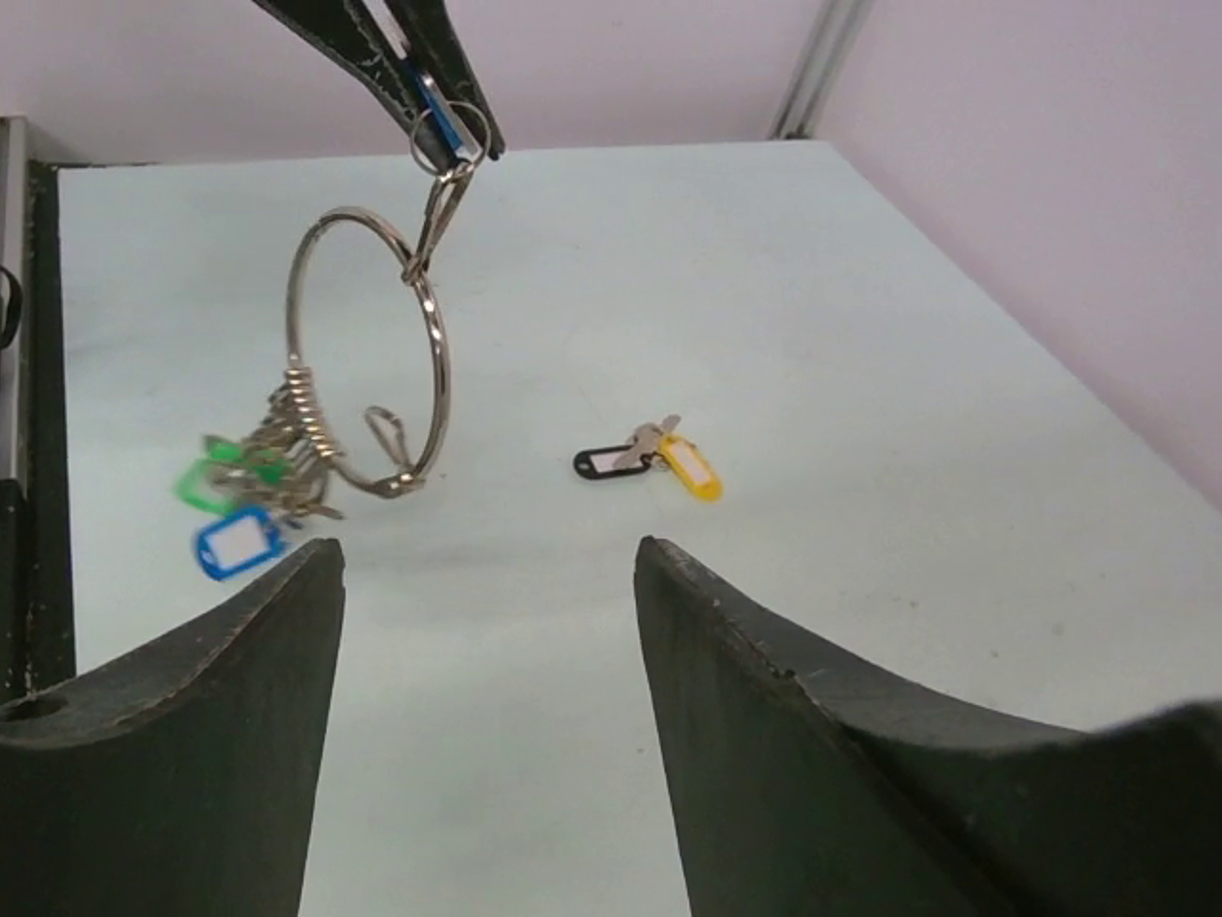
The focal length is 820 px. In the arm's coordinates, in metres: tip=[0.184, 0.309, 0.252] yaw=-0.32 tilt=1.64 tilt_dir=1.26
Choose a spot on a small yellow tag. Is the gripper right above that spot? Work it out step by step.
Small yellow tag: at (678, 453)
Spot straight below the gripper: below the image
Error right in the image ≈ 0.147 m
Error up in the image ≈ 0.256 m
Image right, in the arm's axes = (cos(yaw), sin(yaw)) = (cos(-0.32), sin(-0.32)) = (0.949, -0.315)
Image up, in the arm's axes = (-sin(yaw), cos(yaw)) = (0.315, 0.949)
Move = error right × image right + error up × image up = 0.147 × (0.949, -0.315) + 0.256 × (0.315, 0.949) = (0.220, 0.197) m
Target = tip + move = (0.184, 0.309) + (0.220, 0.197) = (0.404, 0.506) m
Distance to move = √(0.220² + 0.197²) = 0.295 m
Lined up (within 0.02 m)? 0.295 ≥ 0.02, so no
